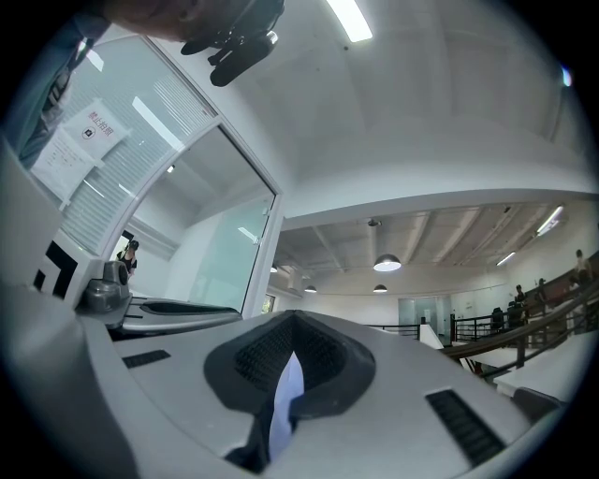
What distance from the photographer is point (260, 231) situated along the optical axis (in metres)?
1.302

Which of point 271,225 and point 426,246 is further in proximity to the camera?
point 426,246

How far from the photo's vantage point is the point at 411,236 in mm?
3617

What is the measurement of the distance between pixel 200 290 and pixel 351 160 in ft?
7.659

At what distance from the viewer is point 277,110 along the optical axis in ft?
5.161

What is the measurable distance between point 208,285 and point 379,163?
2.291 metres

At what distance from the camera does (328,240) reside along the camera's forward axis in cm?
434.8

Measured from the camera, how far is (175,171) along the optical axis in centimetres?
224.1

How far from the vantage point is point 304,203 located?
5.028 feet

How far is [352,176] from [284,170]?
0.798 m

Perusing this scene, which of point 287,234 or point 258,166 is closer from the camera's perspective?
point 258,166

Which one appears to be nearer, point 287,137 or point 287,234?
point 287,137

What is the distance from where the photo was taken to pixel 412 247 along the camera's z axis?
12.855 ft

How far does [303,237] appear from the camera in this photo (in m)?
4.386

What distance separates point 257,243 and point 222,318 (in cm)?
116.7

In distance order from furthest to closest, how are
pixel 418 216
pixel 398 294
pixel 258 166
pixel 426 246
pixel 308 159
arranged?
pixel 398 294
pixel 426 246
pixel 418 216
pixel 308 159
pixel 258 166

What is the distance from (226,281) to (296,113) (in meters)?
2.334

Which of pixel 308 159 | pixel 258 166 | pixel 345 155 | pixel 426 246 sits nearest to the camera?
pixel 258 166

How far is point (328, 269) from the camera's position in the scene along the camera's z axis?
19.635ft

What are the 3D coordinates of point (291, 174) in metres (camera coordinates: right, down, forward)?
(-0.094, -0.862, 1.765)

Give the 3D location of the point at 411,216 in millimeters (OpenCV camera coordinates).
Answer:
(2906, -599, 3064)

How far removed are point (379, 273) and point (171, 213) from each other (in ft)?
22.475

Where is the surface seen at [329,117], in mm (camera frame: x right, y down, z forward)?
(451, -1771, 1644)
